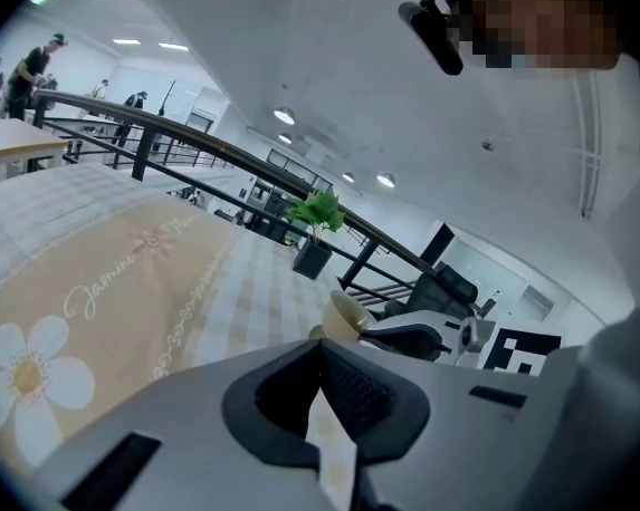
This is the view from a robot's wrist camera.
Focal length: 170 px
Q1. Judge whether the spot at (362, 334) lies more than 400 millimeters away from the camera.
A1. no

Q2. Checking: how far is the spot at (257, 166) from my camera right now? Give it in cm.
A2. 69.6 centimeters

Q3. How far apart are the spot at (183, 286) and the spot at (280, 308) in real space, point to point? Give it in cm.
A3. 20.9 centimeters

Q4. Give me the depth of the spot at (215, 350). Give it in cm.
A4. 20.7 centimeters

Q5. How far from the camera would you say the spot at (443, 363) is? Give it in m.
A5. 0.122 meters

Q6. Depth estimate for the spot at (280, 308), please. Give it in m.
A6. 0.373 meters

